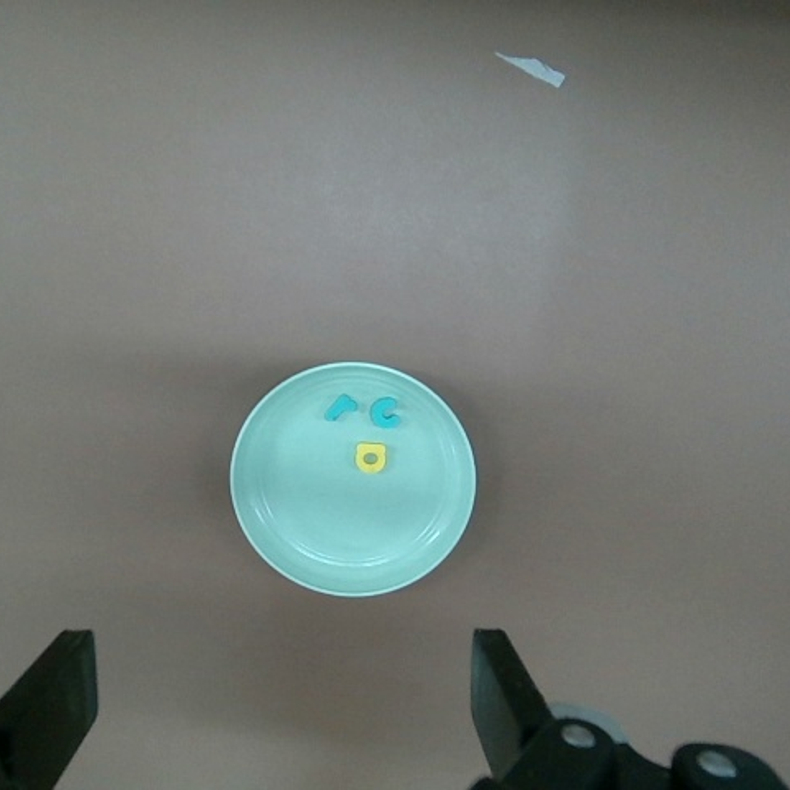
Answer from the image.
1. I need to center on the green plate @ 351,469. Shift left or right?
right
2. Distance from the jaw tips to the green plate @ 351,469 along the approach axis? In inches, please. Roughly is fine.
15
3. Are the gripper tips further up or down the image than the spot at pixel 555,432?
down
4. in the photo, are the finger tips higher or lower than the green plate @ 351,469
lower
